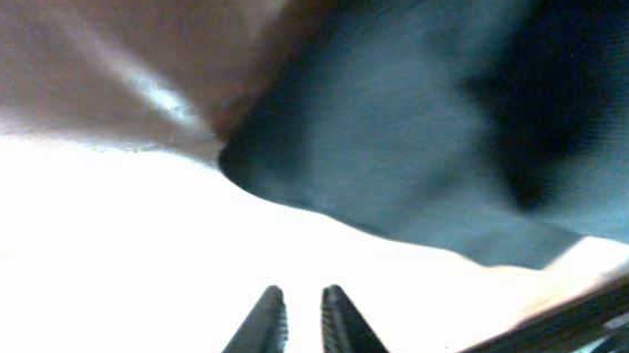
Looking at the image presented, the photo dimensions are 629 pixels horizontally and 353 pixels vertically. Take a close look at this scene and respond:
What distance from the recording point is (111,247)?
111mm

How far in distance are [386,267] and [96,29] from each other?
0.15 metres

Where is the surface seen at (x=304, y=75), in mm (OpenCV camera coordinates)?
(-3, -27, 96)

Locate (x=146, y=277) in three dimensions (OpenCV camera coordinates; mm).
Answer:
(-58, 35, 123)

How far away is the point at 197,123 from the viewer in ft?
0.33

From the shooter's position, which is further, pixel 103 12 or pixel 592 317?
pixel 592 317

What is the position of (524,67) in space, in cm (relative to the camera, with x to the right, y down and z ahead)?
(6.0, -3.1, 10.4)

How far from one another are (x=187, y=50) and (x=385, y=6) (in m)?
0.05

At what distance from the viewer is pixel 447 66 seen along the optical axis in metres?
0.10

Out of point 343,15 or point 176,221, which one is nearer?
point 343,15

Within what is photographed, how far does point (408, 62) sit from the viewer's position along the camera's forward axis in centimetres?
9.8

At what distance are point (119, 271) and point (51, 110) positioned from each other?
5.8 centimetres

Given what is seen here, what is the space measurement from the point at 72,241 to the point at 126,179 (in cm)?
2.6

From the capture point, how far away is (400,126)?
0.364ft

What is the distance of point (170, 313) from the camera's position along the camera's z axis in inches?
5.43

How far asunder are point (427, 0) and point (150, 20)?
66 mm

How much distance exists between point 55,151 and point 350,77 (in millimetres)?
77

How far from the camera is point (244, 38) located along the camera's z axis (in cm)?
9.1

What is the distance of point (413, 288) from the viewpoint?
7.79 inches

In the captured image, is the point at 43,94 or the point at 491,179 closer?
the point at 43,94

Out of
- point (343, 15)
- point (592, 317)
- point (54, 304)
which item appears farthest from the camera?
point (592, 317)

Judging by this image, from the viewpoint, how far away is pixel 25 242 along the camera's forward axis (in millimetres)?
99

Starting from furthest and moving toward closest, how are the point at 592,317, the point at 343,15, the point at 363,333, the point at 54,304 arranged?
the point at 592,317 > the point at 54,304 > the point at 343,15 > the point at 363,333
